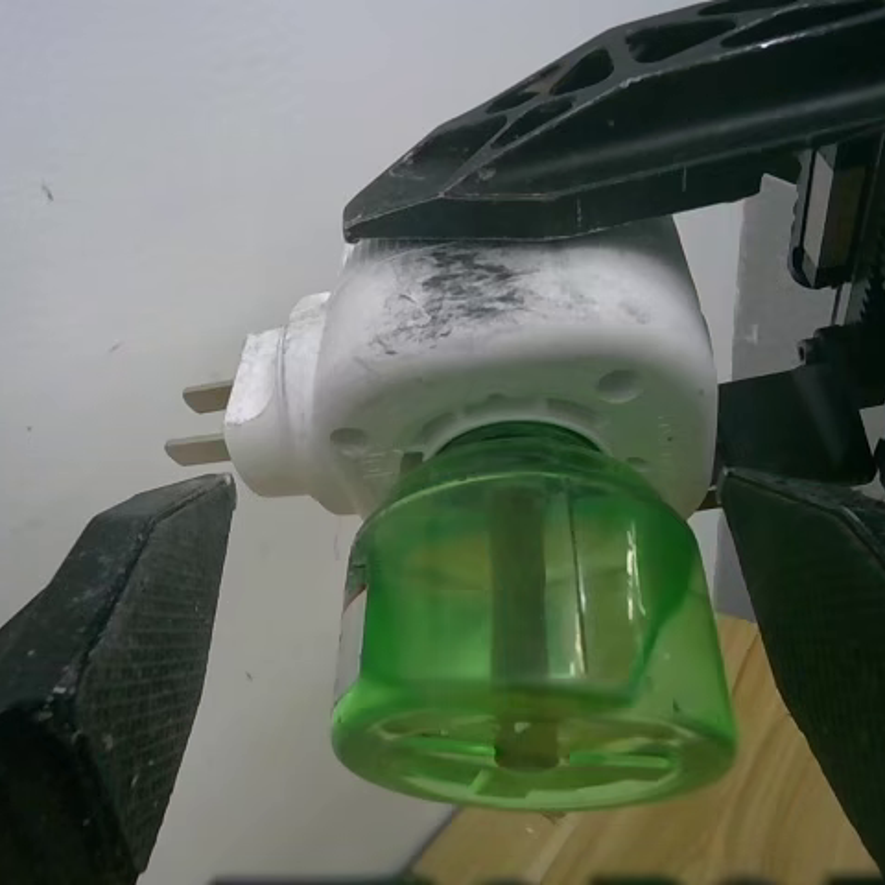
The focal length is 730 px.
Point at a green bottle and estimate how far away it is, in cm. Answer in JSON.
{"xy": [530, 664], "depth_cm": 7.2}
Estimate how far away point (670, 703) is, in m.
0.074
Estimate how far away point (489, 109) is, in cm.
9.5
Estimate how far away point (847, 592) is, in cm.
7.2
